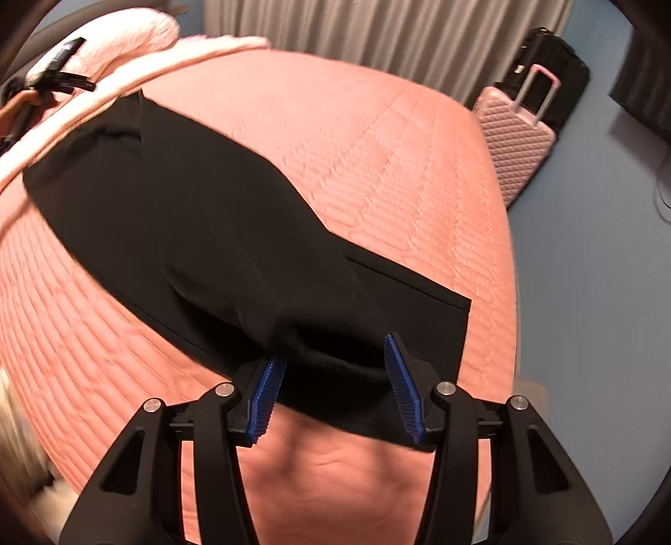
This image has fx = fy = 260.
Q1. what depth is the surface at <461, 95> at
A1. Close to 1.087 m.

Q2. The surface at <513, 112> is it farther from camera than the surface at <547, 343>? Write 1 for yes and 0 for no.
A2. 1

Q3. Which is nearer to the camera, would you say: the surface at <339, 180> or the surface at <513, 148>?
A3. Going with the surface at <339, 180>.

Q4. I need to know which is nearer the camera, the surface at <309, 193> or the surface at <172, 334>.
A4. The nearer one is the surface at <172, 334>.

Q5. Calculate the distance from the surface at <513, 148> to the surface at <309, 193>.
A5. About 1.231 m, straight-line.

